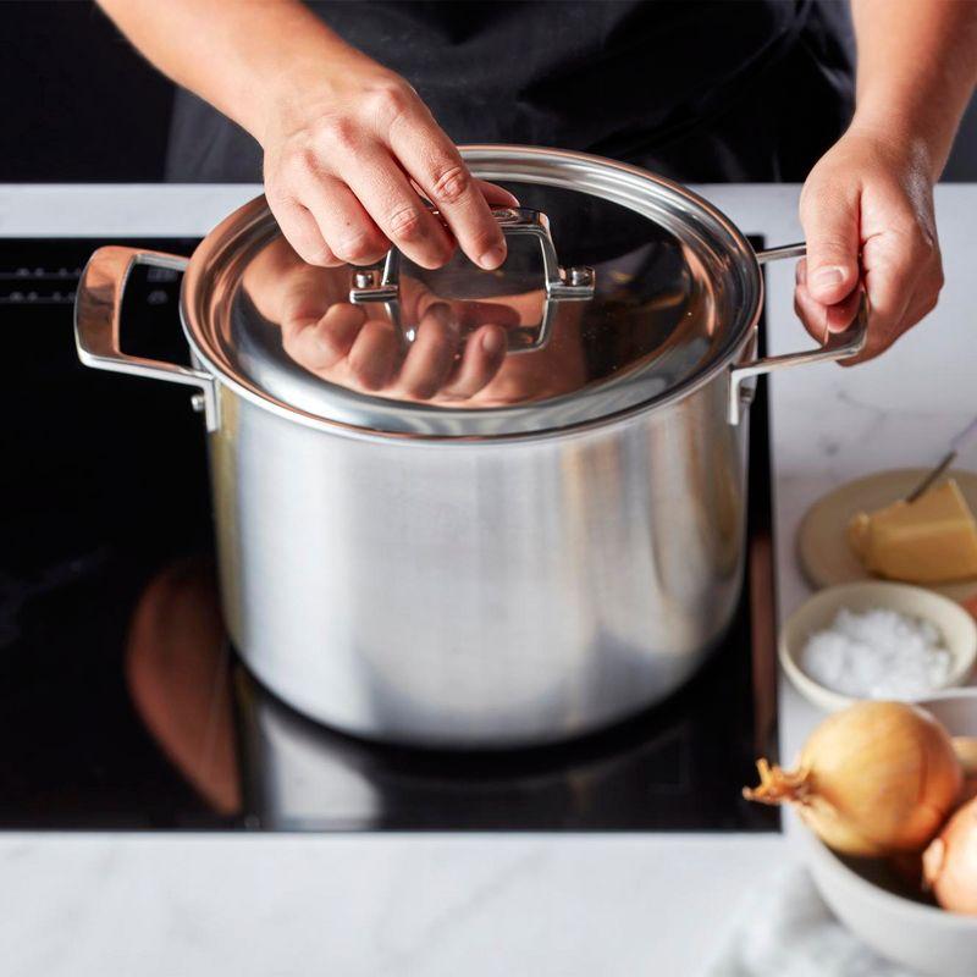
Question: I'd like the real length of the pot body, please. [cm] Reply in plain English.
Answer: It measures roughly 23.1 cm.

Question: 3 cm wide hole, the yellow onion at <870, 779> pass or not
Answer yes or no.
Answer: no

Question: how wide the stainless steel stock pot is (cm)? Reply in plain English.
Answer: 26.8 cm, roughly.

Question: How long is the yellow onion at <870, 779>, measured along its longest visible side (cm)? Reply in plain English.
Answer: I'd guess 8.8 cm.

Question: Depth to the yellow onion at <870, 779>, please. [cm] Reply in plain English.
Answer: Its depth is about 92.8 cm.

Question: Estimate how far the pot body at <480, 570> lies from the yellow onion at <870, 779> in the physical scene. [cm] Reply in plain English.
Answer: Around 19.4 cm.

